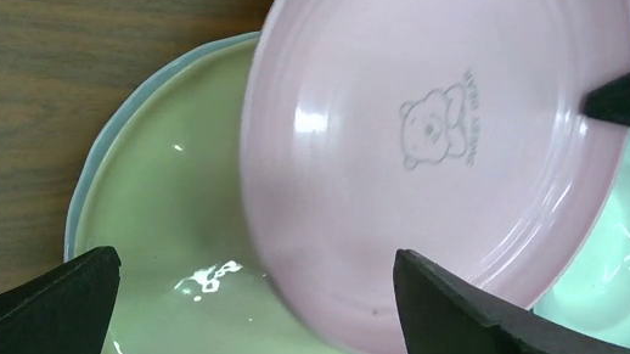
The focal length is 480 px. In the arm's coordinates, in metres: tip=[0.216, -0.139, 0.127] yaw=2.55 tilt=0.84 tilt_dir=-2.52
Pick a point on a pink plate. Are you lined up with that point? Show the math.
Pink plate: pixel (439, 34)
Spot straight below the gripper: (208, 228)
Offset right in the picture ≈ 0.087 m
Offset up in the picture ≈ 0.082 m
Picture right, in the arm's axes = (cos(yaw), sin(yaw)) = (cos(2.55), sin(2.55)) = (-0.830, 0.558)
Picture up, in the arm's axes = (-sin(yaw), cos(yaw)) = (-0.558, -0.830)
Move = offset right × picture right + offset up × picture up = 0.087 × (-0.830, 0.558) + 0.082 × (-0.558, -0.830) = (-0.118, -0.020) m
New position = tip + move = (0.216, -0.139) + (-0.118, -0.020) = (0.098, -0.159) m
Distance to move = √((-0.118)² + (-0.020)²) = 0.120 m
Lined up (within 0.02 m)? 0.120 ≥ 0.02, so no
